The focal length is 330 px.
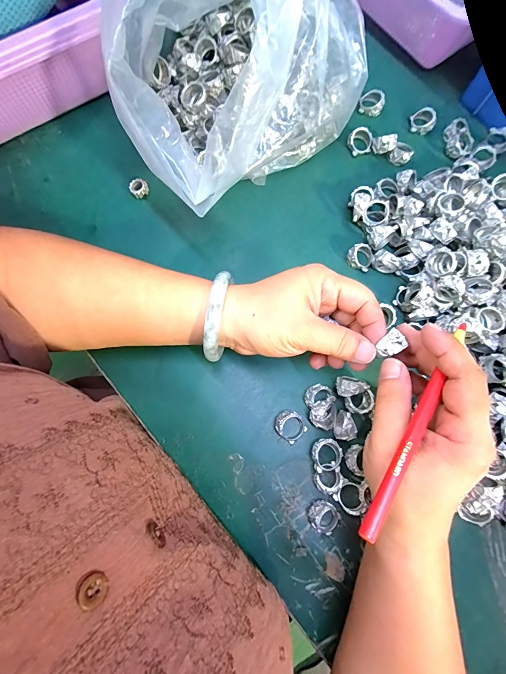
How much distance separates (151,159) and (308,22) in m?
0.144

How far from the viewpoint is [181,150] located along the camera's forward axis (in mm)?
255

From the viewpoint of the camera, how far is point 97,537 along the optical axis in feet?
0.482

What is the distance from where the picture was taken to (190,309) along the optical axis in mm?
228

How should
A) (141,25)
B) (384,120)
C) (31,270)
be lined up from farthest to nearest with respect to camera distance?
1. (384,120)
2. (141,25)
3. (31,270)

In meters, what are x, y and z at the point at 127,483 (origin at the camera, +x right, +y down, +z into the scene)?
(-0.065, 0.076, 0.171)

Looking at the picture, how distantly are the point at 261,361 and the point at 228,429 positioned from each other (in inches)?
2.57

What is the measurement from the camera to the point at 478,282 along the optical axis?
0.287 metres

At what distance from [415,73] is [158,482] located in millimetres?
482

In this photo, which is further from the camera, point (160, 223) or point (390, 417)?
point (160, 223)

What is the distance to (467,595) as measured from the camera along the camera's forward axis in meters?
0.262

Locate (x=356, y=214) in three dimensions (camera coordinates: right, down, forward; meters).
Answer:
(0.097, -0.116, 0.309)

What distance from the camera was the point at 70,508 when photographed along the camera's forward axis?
0.145 metres

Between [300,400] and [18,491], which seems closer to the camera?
[18,491]

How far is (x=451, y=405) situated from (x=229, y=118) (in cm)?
22.9

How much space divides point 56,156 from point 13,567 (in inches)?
13.90

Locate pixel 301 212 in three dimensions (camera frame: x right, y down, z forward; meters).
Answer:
(0.049, -0.125, 0.331)

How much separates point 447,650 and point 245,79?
366 millimetres

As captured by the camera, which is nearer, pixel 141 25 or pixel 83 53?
pixel 141 25

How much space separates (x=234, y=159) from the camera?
23.7 cm

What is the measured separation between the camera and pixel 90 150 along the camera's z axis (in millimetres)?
332

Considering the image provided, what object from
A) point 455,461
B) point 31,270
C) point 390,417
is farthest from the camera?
point 31,270

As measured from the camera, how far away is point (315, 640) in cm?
25.1
